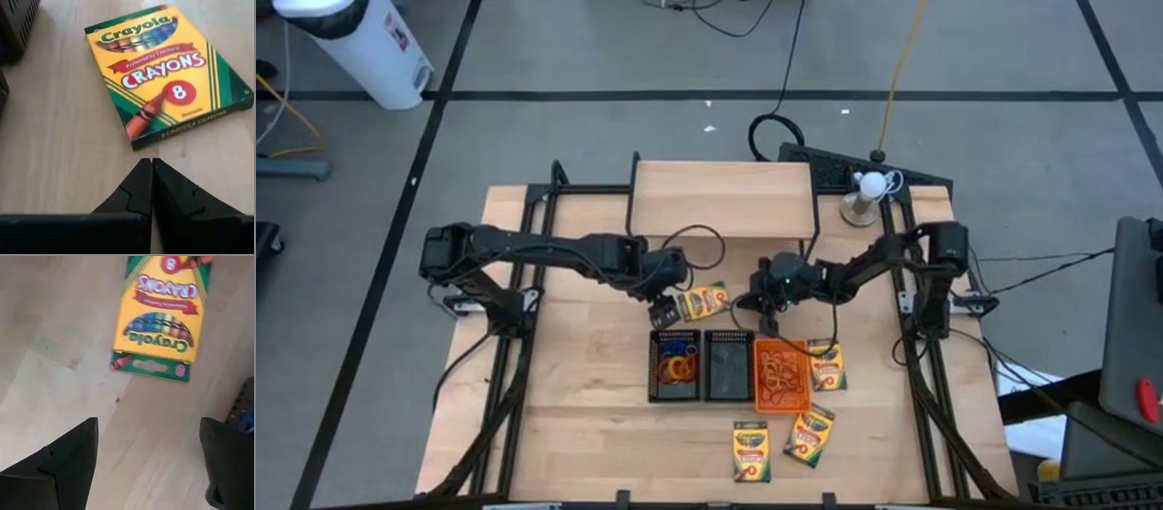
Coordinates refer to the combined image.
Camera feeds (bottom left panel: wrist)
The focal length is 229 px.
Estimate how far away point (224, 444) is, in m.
0.084
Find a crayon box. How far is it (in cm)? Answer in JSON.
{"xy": [160, 323], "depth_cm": 19.1}
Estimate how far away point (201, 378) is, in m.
0.203
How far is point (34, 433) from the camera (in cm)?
20.3
